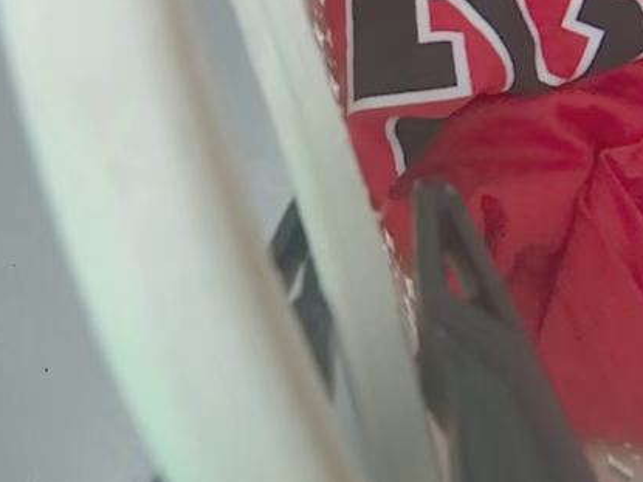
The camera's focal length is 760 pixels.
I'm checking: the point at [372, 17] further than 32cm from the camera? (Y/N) N.
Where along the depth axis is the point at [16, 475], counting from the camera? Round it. Roughly 44cm from the viewpoint.
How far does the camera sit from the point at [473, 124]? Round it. Roughly 19cm from the viewpoint.
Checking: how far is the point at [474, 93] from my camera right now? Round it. Around 19cm.
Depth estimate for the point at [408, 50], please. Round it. It's roughly 19cm from the lens.
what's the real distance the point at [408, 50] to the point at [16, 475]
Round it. 36cm
